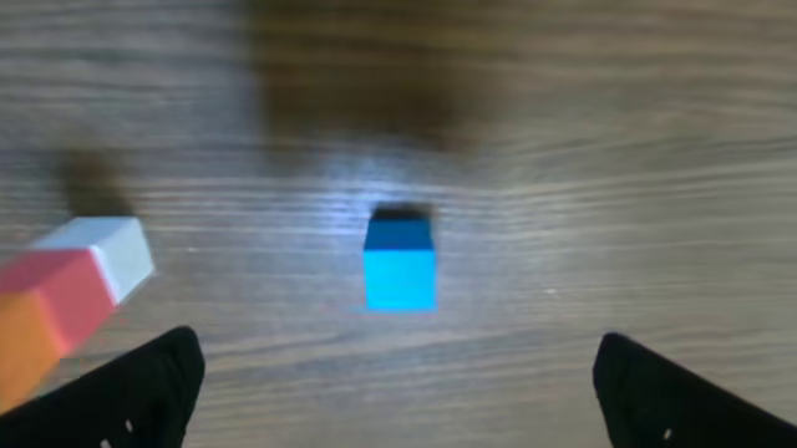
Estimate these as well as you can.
How far should I advance the hand so its fingertips are level with the blue cube @ (400, 271)?
=> About 5.0 centimeters
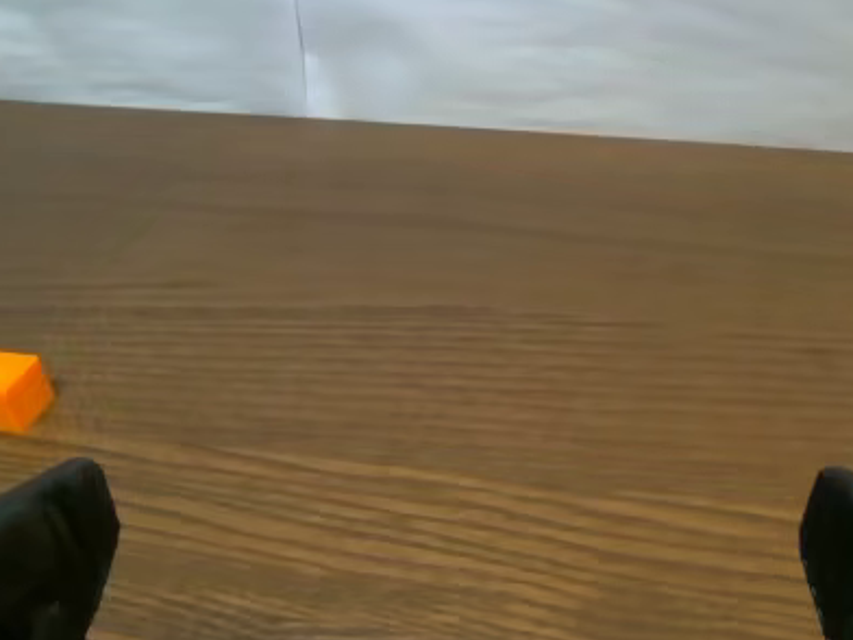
How far should I advance the hand so its fingertips are level with the orange cube @ (3, 392)?
=> About 18.0 centimeters
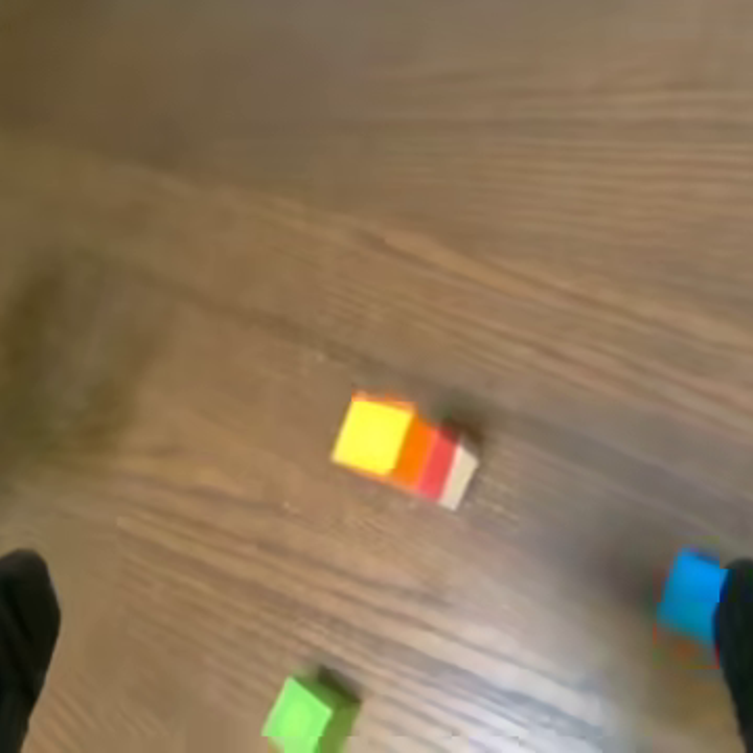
How far should I advance the hand so its fingertips are level with the blue cube @ (693, 592)?
=> About 10.6 centimeters
